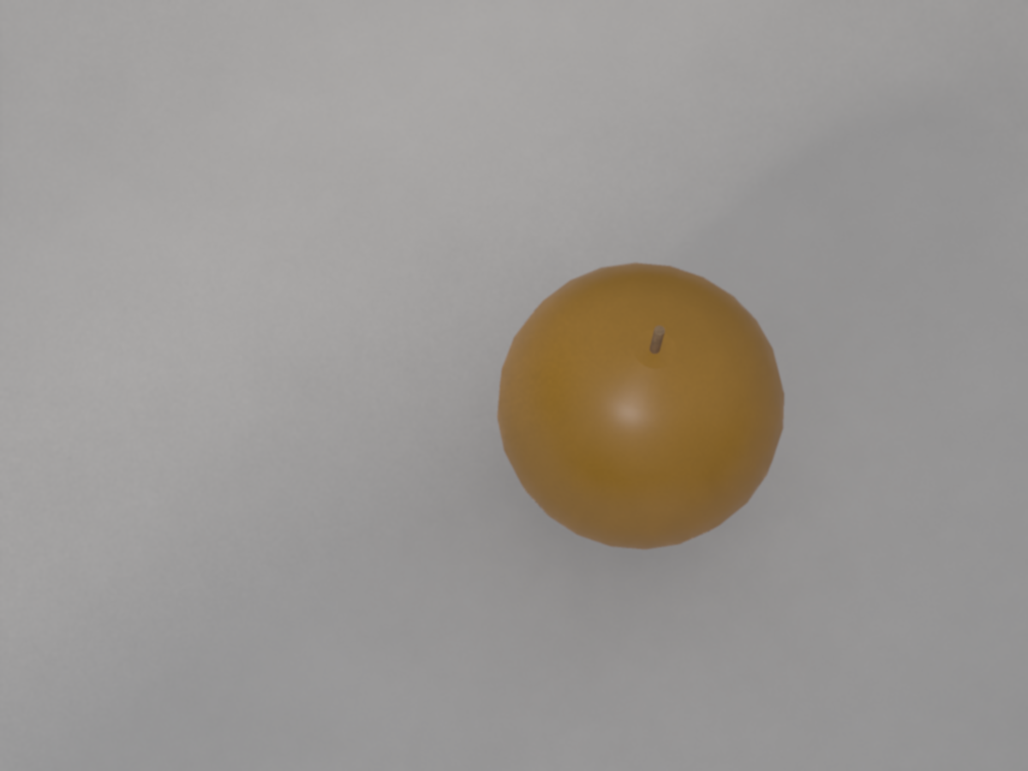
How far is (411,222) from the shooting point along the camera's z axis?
68.6 centimetres

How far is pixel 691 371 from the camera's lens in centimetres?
60.1

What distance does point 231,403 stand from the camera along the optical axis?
0.661 m

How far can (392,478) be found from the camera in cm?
65.5

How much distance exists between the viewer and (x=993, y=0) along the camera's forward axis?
727 millimetres

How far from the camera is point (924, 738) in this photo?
0.634 metres

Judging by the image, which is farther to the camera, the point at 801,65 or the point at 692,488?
the point at 801,65

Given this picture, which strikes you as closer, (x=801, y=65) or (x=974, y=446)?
(x=974, y=446)

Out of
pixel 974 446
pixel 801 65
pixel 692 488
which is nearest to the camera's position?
pixel 692 488

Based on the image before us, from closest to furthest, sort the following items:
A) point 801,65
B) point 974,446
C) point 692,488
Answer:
point 692,488
point 974,446
point 801,65

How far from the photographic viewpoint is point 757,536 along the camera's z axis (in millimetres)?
654

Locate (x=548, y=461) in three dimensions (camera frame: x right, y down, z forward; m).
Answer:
(0.008, 0.018, 0.608)

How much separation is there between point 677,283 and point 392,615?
0.111m

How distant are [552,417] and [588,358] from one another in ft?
0.054

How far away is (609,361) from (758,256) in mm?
101

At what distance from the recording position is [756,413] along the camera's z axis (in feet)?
1.997

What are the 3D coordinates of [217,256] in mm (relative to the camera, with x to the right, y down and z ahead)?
(-79, -34, 678)

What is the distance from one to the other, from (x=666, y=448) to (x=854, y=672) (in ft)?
0.285

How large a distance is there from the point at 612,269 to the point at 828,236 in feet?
0.306

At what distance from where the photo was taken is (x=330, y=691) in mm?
630

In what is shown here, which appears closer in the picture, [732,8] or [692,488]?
[692,488]

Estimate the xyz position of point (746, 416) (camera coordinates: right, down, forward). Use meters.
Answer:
(0.055, 0.007, 0.606)

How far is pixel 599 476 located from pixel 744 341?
0.048 m
